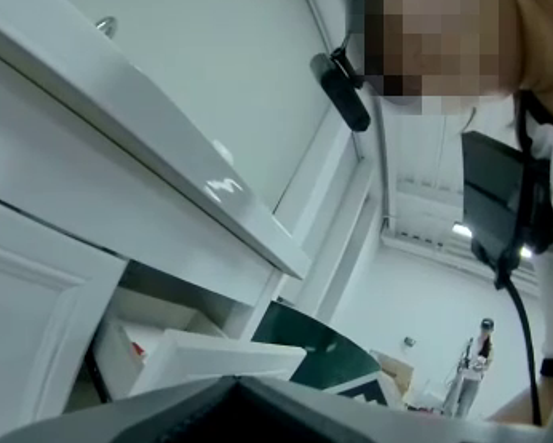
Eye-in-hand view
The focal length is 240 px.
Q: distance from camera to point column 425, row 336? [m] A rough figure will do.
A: 3.43
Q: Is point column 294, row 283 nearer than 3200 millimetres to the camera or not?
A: yes
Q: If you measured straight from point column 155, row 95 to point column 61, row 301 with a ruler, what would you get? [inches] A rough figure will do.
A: 8
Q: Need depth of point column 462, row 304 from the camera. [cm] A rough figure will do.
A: 344
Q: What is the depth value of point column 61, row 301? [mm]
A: 163
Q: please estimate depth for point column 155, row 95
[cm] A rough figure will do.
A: 17
